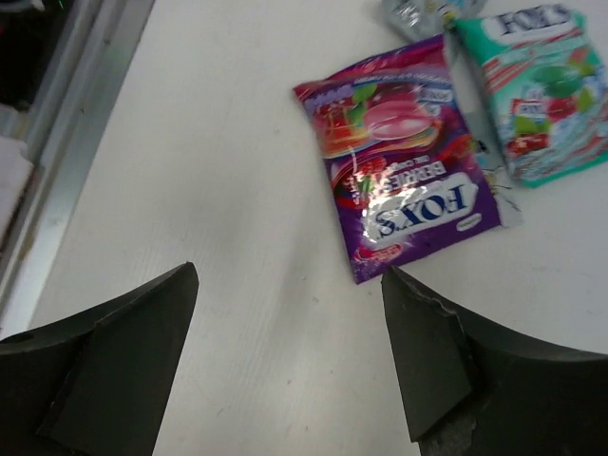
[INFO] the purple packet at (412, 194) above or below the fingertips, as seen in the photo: Above
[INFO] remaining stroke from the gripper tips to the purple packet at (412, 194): 12.4 cm
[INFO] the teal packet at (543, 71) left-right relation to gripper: Right
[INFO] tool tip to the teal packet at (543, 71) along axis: 22.5 cm
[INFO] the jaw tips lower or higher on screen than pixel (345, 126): Lower
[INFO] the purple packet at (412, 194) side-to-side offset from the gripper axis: 8.9 cm right
